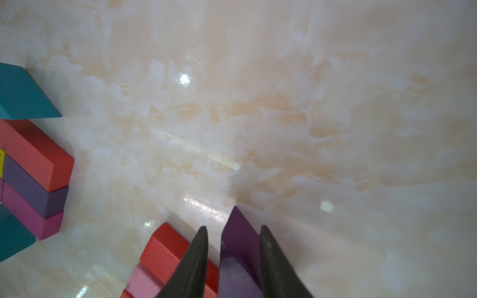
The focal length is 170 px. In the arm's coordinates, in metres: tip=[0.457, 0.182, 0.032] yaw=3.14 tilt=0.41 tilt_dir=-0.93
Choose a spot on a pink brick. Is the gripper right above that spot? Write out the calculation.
Pink brick: pixel (43, 228)
Spot straight below the gripper: (234, 237)
Gap right in the picture ≈ -0.187 m
Gap up in the picture ≈ -0.034 m (measured in the arm's xy plane; from this camera angle, the point appears above the landing spot)
Picture right, in the arm's axes = (cos(yaw), sin(yaw)) = (cos(3.14), sin(3.14)) = (-1.000, 0.002)
Picture up, in the arm's axes = (-sin(yaw), cos(yaw)) = (-0.002, -1.000)
Move = gap right × picture right + gap up × picture up = -0.187 × (-1.000, 0.002) + (-0.034) × (-0.002, -1.000) = (0.187, 0.034) m
Target = tip + move = (0.457, 0.182) + (0.187, 0.034) = (0.644, 0.216) m
Distance to move = √(0.187² + 0.034²) = 0.190 m
Lined up (within 0.02 m)? 0.190 ≥ 0.02, so no
